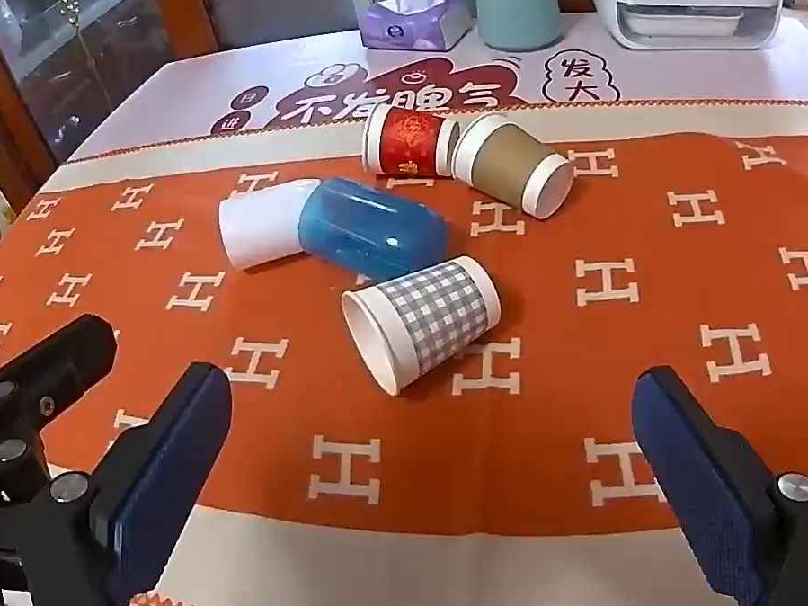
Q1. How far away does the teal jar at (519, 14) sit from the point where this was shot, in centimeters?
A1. 67.1 cm.

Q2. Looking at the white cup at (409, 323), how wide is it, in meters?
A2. 0.059 m.

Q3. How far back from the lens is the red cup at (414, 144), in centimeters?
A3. 49.1 cm.

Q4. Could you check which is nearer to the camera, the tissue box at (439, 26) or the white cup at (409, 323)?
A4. The white cup.

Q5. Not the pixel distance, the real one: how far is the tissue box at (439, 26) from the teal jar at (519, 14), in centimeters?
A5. 11.3 cm.

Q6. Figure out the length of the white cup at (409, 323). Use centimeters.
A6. 10.3 cm.

